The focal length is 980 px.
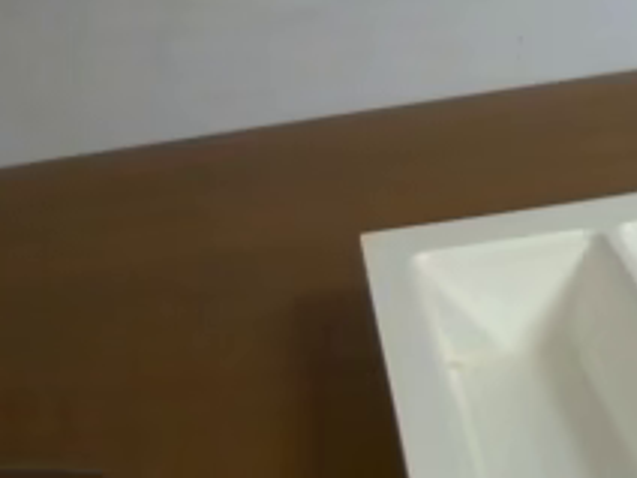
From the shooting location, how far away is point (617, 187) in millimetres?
498

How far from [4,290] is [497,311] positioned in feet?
0.845

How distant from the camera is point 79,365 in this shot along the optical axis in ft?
1.431

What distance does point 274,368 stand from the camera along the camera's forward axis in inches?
16.34

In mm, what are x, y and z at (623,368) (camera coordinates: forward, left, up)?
(359, -111, -47)

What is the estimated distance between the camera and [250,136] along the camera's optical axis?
62.0cm

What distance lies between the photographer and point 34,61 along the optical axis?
0.596 m

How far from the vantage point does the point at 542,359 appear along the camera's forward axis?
0.397 metres

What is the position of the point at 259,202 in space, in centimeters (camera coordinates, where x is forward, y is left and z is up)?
(54.2, 3.3, 2.0)

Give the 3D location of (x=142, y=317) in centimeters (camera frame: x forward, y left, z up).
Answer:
(46.0, 8.3, -3.7)

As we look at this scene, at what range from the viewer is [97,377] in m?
0.426

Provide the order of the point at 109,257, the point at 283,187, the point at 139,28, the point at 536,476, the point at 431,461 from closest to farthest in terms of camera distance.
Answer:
the point at 431,461 → the point at 536,476 → the point at 109,257 → the point at 283,187 → the point at 139,28

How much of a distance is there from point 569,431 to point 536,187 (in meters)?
0.178

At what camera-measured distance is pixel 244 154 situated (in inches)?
23.56

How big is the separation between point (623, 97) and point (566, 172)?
9.7 centimetres

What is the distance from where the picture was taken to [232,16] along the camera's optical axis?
0.590 meters

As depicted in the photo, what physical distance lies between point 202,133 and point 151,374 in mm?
239

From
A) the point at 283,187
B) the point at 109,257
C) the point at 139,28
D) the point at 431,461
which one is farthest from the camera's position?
the point at 139,28

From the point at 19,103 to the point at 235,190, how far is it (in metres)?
0.160

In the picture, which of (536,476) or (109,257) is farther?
(109,257)

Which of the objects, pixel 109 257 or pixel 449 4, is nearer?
pixel 109 257

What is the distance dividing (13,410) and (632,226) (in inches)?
10.48

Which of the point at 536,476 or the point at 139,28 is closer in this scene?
the point at 536,476
